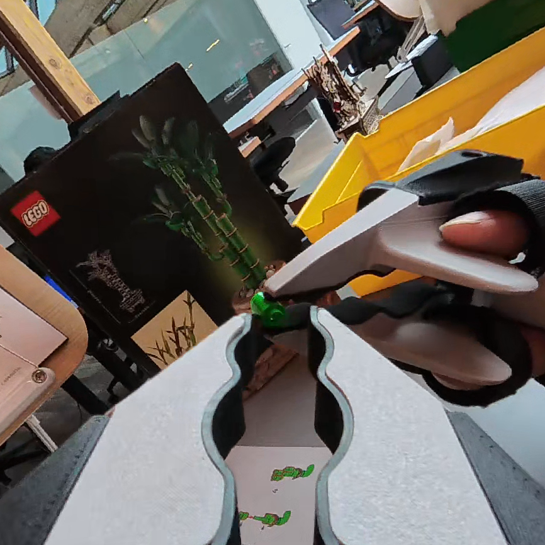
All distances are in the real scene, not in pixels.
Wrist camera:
Estimate the distance that separates pixel (x=101, y=483) and pixel (x=23, y=377).
405 millimeters

Range to pixel (x=98, y=266)?
425 millimeters

Determine the distance from pixel (x=230, y=464) to pixel (x=522, y=142).
328 millimeters

Depth estimate for pixel (x=522, y=142), please.
372 millimeters

Say the depth of pixel (x=230, y=464).
404 millimeters

